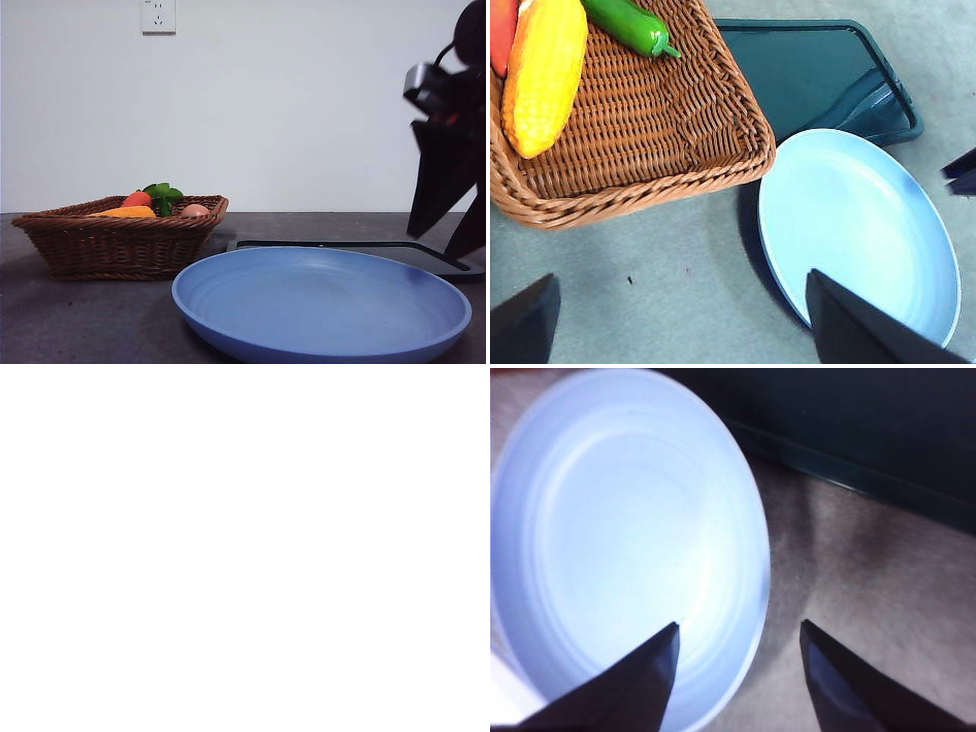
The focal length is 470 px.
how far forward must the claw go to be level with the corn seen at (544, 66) Estimated 19.4 cm.
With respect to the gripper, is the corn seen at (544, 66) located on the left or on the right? Going by the photo, left.
